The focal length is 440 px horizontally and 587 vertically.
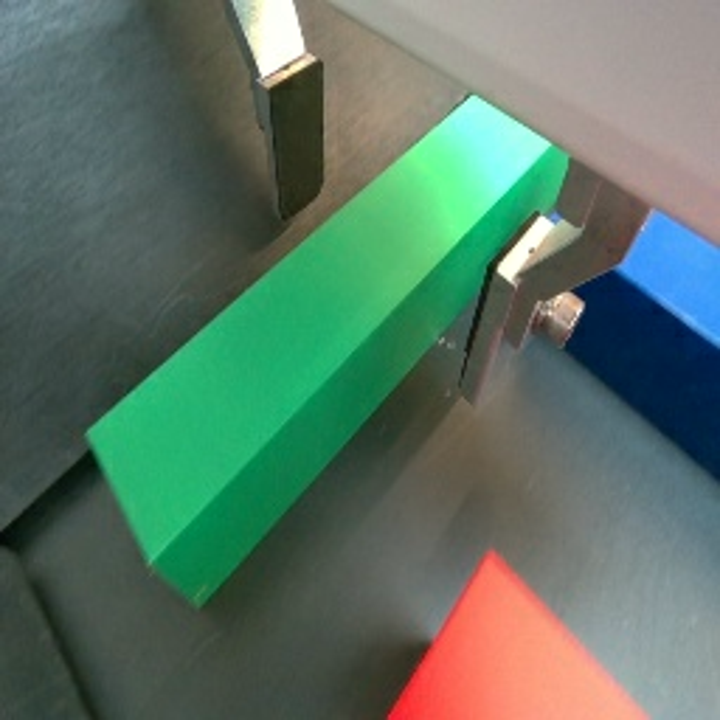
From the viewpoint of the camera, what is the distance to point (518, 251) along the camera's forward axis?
0.098 m

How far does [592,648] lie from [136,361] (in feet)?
0.525

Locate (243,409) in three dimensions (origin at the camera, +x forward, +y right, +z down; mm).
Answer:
(120, -30, 9)

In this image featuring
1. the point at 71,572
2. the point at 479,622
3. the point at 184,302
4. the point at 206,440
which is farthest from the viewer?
the point at 184,302

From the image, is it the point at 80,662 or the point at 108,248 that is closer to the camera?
the point at 80,662

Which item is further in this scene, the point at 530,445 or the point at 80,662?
the point at 530,445

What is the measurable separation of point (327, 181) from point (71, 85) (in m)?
0.095

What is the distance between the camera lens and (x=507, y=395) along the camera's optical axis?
0.162 m

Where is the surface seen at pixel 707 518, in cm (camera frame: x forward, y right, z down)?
(14.0, 11.4, 3.7)

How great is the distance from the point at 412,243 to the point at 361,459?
0.189 ft

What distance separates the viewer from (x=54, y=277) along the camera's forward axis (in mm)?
143

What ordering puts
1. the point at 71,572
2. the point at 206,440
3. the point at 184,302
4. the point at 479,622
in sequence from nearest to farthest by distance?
the point at 479,622, the point at 206,440, the point at 71,572, the point at 184,302

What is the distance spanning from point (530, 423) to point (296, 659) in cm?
9.8

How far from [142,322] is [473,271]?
123 mm

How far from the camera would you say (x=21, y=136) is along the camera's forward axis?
13.8 cm

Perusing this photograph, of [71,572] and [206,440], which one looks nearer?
[206,440]

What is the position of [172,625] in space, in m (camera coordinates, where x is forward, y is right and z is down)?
(0.130, -0.053, 0.059)

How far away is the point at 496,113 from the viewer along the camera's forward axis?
0.581 feet

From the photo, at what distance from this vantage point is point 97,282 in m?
0.149

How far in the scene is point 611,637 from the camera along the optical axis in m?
0.126

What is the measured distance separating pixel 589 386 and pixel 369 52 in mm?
144

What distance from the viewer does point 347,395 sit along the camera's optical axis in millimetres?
138

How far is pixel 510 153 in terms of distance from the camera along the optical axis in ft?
0.542
